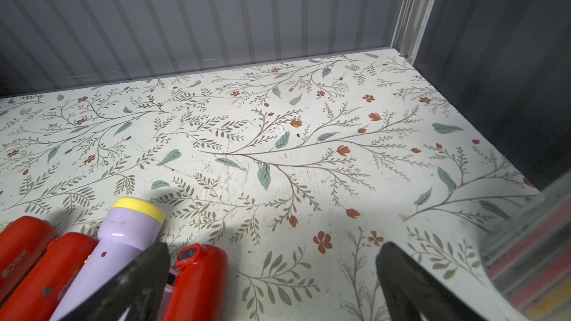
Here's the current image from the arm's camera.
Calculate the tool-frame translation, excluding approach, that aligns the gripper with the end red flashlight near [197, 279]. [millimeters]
It's 57 millimeters left and 69 millimeters down.
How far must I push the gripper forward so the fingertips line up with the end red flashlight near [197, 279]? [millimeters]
Roughly 31 millimeters ahead of the tips.
